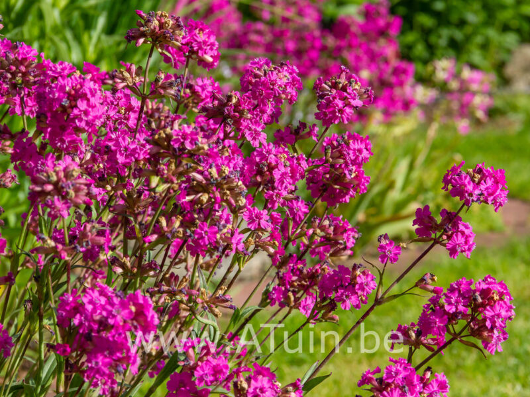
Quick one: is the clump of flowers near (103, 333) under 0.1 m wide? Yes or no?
Yes

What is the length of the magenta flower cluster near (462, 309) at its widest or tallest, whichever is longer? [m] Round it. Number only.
0.10

